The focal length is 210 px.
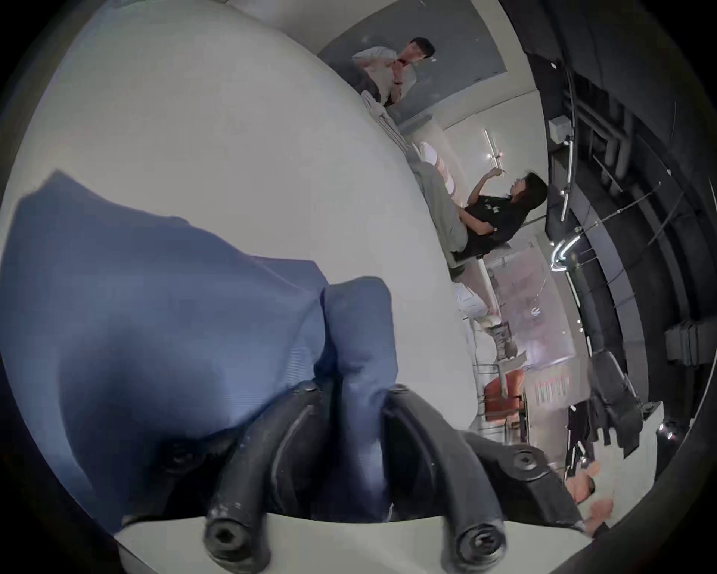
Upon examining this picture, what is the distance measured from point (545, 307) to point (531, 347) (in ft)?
4.365

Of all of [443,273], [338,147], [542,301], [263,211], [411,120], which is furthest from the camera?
[542,301]

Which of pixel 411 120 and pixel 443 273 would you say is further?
pixel 411 120

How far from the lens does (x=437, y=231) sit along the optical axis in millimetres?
1123

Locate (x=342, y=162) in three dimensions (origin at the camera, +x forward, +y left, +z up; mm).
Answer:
(297, 26, 195)

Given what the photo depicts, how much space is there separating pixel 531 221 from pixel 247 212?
20.683 feet

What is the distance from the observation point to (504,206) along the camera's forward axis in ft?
3.467

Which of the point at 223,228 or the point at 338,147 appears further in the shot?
the point at 338,147

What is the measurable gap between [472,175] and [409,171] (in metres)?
3.194

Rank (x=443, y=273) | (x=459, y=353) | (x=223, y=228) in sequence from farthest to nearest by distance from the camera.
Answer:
(x=443, y=273), (x=459, y=353), (x=223, y=228)

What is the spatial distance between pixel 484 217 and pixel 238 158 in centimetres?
136.9

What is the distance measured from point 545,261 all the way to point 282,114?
7116 millimetres

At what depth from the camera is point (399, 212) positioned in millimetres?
434

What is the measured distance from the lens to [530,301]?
5.175 meters

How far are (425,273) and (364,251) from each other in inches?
8.80

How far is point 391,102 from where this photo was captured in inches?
49.68

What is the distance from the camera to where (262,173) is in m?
0.159

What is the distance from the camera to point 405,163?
2.716ft

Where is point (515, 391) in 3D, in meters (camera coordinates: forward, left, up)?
(2.379, -2.367, -1.583)

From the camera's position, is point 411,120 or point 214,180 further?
point 411,120

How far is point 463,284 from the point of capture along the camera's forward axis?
164.1cm

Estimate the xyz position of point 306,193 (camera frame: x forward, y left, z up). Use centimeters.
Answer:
(20.3, 5.4, 9.7)

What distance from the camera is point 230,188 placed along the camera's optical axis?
0.425ft
